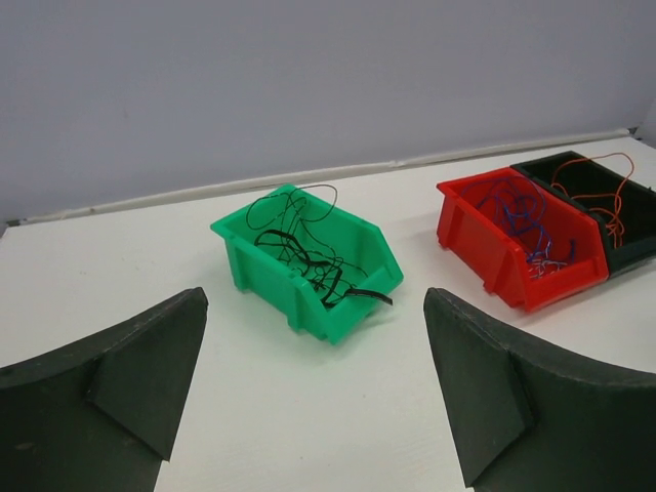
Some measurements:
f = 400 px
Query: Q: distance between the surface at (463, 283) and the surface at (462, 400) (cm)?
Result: 38.5 cm
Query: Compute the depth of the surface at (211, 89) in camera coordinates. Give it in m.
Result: 0.562 m
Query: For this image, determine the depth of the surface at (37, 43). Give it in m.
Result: 0.471 m
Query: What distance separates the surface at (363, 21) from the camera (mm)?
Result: 558 mm
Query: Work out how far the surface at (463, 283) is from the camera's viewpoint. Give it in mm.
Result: 477 mm
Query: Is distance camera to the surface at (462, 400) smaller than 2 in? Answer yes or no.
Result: No
